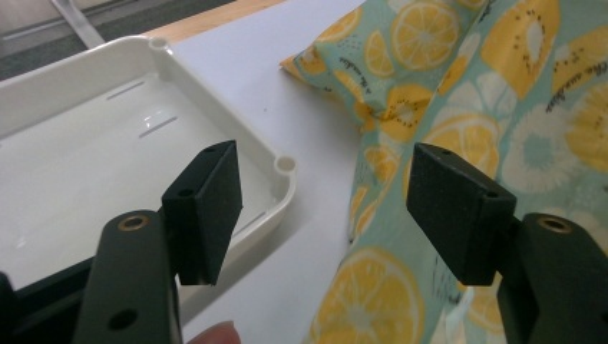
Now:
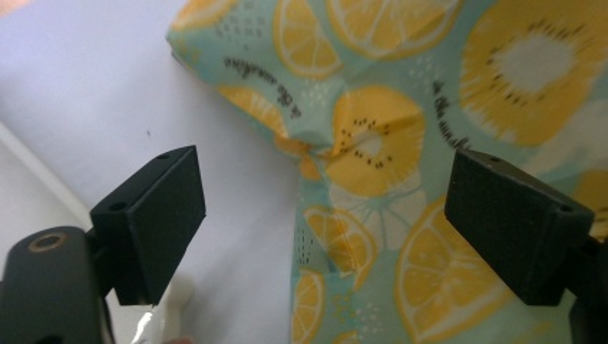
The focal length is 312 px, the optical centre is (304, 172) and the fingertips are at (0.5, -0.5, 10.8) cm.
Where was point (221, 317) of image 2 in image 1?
[307, 209]
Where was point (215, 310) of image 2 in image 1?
[304, 204]
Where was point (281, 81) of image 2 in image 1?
[363, 74]
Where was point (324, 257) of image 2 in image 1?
[372, 176]
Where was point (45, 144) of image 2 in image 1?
[213, 107]
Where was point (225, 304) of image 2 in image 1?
[310, 202]
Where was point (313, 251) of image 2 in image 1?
[366, 174]
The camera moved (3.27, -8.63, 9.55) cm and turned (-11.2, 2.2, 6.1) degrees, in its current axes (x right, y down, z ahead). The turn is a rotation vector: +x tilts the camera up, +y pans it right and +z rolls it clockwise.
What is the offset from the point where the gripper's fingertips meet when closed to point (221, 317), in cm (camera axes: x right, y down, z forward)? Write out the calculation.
Match in image 1: (307, 209)
Lens distortion: small
Corrected for the turn = (307, 209) rotated by (11.2, -2.2, -6.1) degrees = (296, 148)
Shift in y = 148 - 317 = -169 px
Pixels from centre = 148 - 172 = -24 px
Depth = (focal length * move down - pixels from centre * move ahead) / shift = (312 * (-8.63) - (-24) * 9.55) / (-169) = (-2692.56 - (-229.2)) / (-169) = -2463.36 / (-169) = 14.6 cm
Right of the camera = (x - centre x) * depth / focal length = (221 - 304) * 14.6 / 312 = -3.9 cm
Down from the camera = (y - centre y) * depth / focal length = (317 - 172) * 14.6 / 312 = 6.8 cm
Offset = (right, down, depth) - fingertips = (-3.9, 6.8, 14.6) - (0.5, -0.5, 10.8) = (-4.4, 7.3, 3.8) cm
Is that point where the fingertips would close? no
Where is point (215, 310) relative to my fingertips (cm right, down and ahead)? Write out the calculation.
Match in image 1: (304, 204)
Lens distortion: small
Corrected for the turn = (304, 204) rotated by (11.2, -2.2, -6.1) degrees = (292, 143)
Shift in y = 143 - 310 = -167 px
Pixels from centre = 143 - 172 = -29 px
Depth = (focal length * move down - pixels from centre * move ahead) / shift = (312 * (-8.63) - (-29) * 9.55) / (-167) = (-2692.56 - (-276.95)) / (-167) = -2415.61 / (-167) = 14.5 cm
Right of the camera = (x - centre x) * depth / focal length = (215 - 304) * 14.5 / 312 = -4.1 cm
Down from the camera = (y - centre y) * depth / focal length = (310 - 172) * 14.5 / 312 = 6.4 cm
Offset = (right, down, depth) - fingertips = (-4.1, 6.4, 14.5) - (0.5, -0.5, 10.8) = (-4.6, 6.9, 3.7) cm
Is that point where the fingertips would close? no
